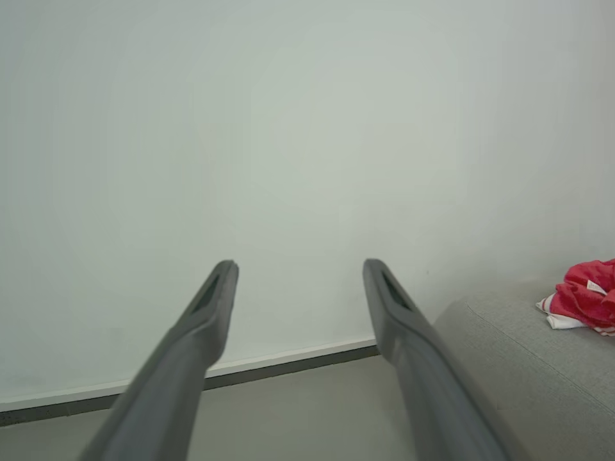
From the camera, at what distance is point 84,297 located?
1.801ft

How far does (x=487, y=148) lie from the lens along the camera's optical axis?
2.548 feet

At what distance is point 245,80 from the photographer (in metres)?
0.54

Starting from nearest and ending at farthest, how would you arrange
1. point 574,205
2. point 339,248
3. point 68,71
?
point 68,71, point 339,248, point 574,205

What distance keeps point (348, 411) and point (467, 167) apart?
2.133 ft

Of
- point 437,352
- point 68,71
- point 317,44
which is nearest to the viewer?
point 437,352

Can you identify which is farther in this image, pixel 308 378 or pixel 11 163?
pixel 308 378

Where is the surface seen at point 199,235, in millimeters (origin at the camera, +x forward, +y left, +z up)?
(593, 209, -9)

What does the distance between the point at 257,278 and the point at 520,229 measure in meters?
0.78

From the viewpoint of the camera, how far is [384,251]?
77.3 cm

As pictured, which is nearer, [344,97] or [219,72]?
[219,72]

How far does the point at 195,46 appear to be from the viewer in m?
0.49

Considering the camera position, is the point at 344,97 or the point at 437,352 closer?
the point at 437,352

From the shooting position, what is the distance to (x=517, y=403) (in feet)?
1.50

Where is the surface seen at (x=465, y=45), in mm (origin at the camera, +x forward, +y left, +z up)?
(663, -327, 385)

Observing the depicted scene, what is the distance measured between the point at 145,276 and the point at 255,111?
1.225 ft

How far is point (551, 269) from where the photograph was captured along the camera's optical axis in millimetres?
1057

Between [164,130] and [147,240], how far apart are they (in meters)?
0.20

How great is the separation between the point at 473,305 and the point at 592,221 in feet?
2.66

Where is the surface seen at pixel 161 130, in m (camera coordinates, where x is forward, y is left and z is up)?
(0.511, 0.244, 0.167)

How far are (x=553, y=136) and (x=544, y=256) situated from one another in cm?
39.8

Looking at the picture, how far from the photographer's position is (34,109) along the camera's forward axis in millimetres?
437

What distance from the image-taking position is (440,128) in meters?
0.71
